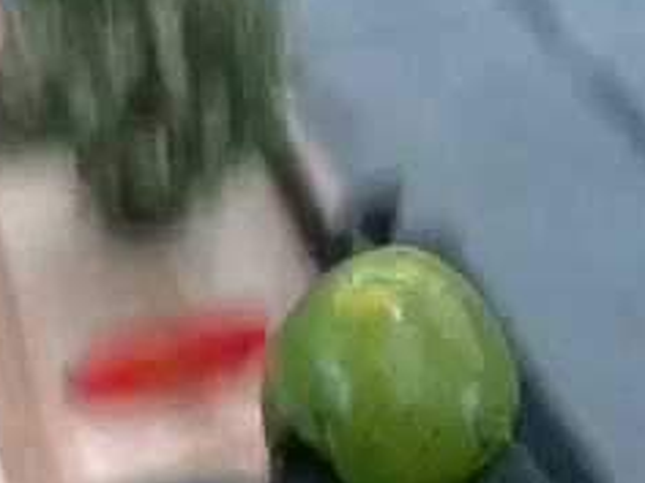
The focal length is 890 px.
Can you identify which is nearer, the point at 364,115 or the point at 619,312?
the point at 619,312

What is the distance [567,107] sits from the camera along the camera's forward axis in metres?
2.225

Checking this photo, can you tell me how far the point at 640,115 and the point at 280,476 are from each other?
7.655 feet

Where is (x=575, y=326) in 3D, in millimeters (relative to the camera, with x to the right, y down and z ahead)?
(492, 169, 1751)

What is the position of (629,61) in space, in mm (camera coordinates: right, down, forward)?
(798, -463, 2409)

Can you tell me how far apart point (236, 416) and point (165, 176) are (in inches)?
5.84

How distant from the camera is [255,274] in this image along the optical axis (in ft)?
1.911

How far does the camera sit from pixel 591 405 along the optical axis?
1627mm

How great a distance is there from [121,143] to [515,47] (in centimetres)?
202.7

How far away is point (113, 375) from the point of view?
489mm

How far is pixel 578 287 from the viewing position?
1.821 m

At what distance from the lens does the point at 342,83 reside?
2106 millimetres

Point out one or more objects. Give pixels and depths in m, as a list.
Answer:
- long green toy cucumber (392, 380): 0.096 m

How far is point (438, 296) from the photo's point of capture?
0.344 ft

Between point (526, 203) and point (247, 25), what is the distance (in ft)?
5.199

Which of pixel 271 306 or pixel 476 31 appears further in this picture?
pixel 476 31

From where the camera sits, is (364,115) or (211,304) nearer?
(211,304)

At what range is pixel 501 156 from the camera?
205.1cm
